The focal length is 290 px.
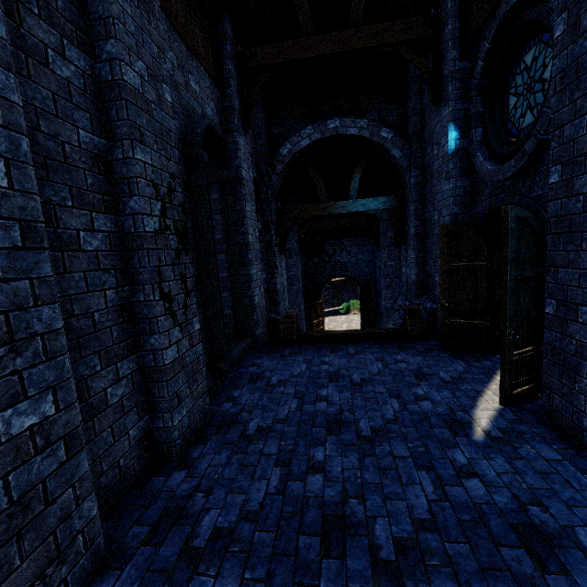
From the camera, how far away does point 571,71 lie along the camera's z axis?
2949mm

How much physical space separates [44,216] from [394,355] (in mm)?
5985

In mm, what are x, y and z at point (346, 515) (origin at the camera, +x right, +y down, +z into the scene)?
(462, 1938, 2568)

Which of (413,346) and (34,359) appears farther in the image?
(413,346)

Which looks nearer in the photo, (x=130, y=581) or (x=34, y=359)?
(x=34, y=359)

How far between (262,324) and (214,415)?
344 cm

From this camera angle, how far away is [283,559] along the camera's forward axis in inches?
88.0

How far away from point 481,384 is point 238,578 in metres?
4.27

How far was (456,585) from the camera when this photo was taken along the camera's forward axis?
1977mm

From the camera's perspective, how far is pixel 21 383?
181 cm

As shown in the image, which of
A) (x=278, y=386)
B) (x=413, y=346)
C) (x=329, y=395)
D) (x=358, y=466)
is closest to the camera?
(x=358, y=466)

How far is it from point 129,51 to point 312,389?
4982 mm

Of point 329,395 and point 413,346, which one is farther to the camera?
point 413,346

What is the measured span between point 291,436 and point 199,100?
5792 mm

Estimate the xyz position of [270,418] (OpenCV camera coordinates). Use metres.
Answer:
(-0.33, 1.79, 4.19)

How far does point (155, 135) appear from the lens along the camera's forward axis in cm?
339

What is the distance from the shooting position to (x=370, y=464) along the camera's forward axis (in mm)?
3145

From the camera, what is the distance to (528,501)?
256 centimetres

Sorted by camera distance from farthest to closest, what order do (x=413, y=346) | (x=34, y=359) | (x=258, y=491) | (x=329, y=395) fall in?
(x=413, y=346)
(x=329, y=395)
(x=258, y=491)
(x=34, y=359)

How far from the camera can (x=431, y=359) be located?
582cm

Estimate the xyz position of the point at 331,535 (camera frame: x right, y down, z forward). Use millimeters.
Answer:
(311, 1975, 2398)

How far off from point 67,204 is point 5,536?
2.34 meters

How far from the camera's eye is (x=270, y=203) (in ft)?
31.4
